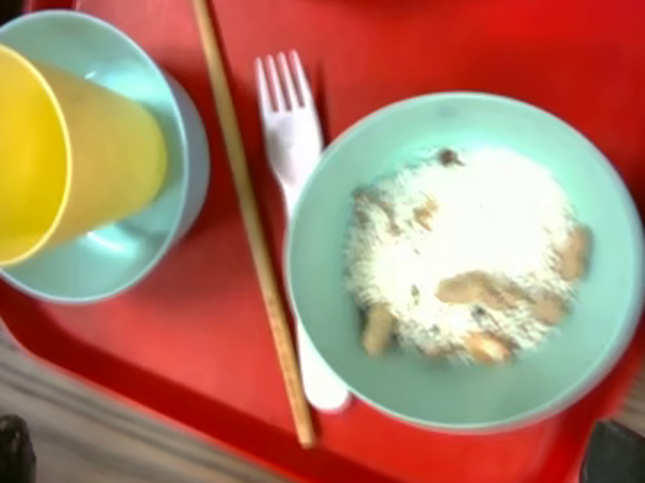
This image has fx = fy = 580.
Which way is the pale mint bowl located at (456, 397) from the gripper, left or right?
right
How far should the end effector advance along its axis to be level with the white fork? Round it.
0.17 meters
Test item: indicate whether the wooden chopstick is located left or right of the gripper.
left
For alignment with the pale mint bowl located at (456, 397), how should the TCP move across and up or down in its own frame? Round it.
0.06 meters to the right, 0.08 meters down
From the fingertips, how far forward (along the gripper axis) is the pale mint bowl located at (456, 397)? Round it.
0.11 meters
